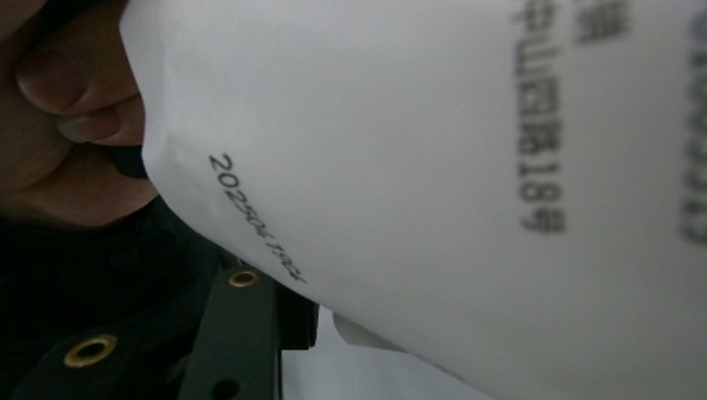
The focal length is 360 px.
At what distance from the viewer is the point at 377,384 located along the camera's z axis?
7.78 inches

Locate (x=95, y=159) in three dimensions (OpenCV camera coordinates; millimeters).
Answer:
(-82, -13, 115)

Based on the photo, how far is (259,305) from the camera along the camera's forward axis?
7.7 cm

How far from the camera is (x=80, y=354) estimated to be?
6.6cm

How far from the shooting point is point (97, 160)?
0.378 feet

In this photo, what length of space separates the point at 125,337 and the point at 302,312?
3.7cm

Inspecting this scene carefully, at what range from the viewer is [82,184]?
113 millimetres

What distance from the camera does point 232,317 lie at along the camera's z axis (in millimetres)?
73

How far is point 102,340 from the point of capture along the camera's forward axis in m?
0.069

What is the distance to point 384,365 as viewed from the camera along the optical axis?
20.3 centimetres

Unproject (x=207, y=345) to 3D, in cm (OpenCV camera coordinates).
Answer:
(-2.7, 2.7, 6.6)

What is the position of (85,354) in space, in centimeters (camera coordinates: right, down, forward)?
(-4.9, 2.9, 6.6)

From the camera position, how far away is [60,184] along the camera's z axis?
11.1 centimetres
